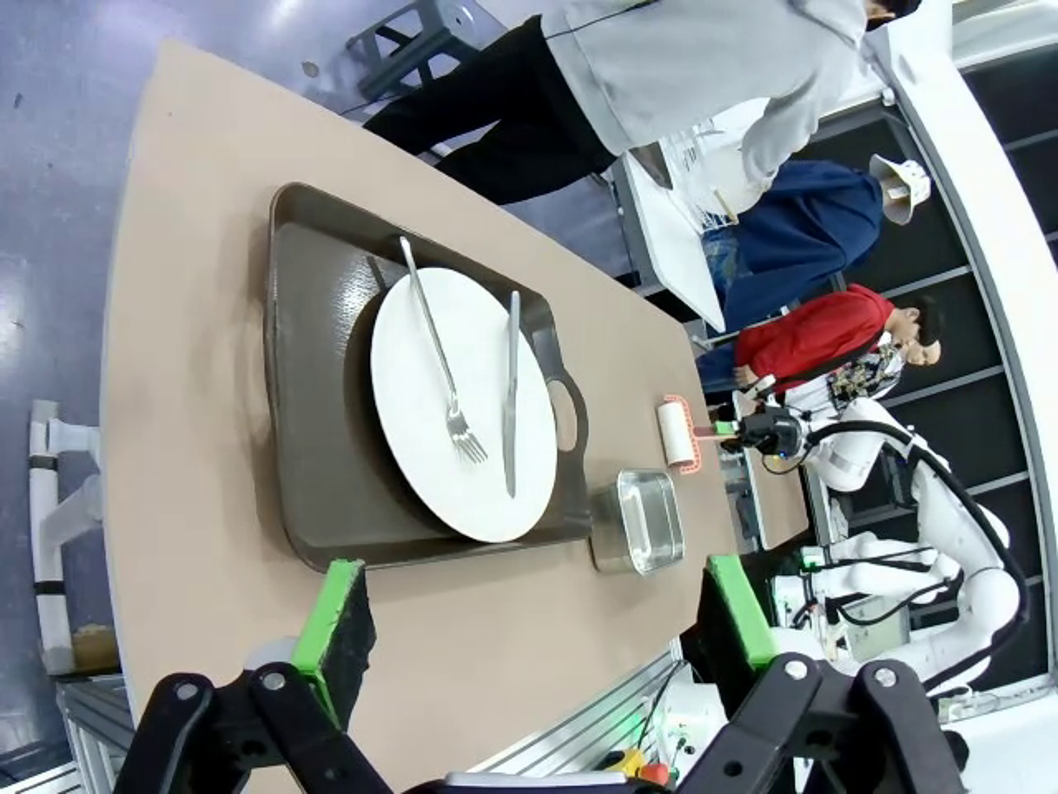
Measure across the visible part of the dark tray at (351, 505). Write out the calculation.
Physical span ≈ 28.0 cm
Edges: (410, 232), (442, 558)
Apparent span = √((442 − 410)² + (558 − 232)²) = 328 px
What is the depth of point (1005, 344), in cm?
369.0
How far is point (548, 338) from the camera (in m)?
0.681
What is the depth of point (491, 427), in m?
0.564
